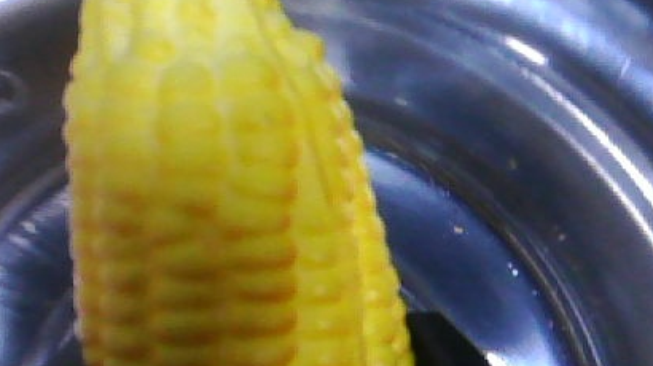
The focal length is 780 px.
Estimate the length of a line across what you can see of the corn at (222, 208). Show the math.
Real span ≈ 3.8 cm
Endpoints: (71, 221), (371, 197)
Apparent span = sqrt((371 - 71)^2 + (221 - 197)^2) = 301 px
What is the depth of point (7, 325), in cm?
19.0
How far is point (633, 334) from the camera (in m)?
0.179
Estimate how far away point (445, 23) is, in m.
0.167
